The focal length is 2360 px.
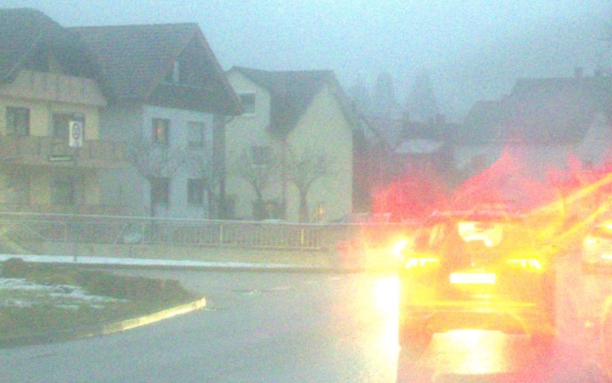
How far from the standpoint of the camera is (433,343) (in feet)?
87.2

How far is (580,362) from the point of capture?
86.6 ft

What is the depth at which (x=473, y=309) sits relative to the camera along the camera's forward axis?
26525 mm

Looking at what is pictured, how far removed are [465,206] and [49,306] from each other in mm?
9946

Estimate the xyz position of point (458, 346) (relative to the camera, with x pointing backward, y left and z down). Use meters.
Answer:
(-26.46, -1.72, 1.73)

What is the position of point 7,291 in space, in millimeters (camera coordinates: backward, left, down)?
(-38717, 4855, 1615)

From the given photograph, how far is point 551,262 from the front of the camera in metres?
26.5

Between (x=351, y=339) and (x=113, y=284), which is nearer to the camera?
(x=351, y=339)

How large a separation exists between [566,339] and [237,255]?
3106cm

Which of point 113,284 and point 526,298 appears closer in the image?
point 526,298

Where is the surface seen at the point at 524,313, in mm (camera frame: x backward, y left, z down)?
(-26436, -2460, 1362)

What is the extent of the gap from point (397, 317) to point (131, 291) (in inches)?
517

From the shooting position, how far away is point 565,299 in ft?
86.8

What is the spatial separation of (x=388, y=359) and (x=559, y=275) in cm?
215

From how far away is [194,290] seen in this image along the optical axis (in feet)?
126

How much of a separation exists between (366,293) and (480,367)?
1.53m

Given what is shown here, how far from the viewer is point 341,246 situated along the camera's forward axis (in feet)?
188

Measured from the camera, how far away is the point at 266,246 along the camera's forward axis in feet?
187

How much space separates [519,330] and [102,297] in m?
11.4

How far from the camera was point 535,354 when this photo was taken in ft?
86.4
